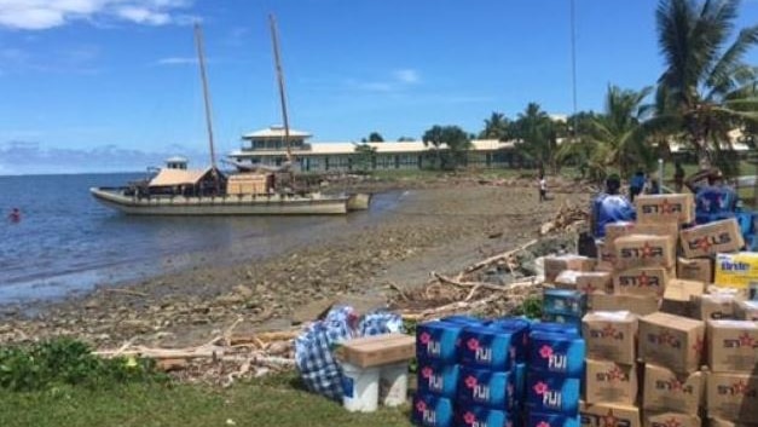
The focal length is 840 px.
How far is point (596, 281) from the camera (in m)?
8.54
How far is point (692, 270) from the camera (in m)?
8.62
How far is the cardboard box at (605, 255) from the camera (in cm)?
928.1
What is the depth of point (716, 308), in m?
6.98
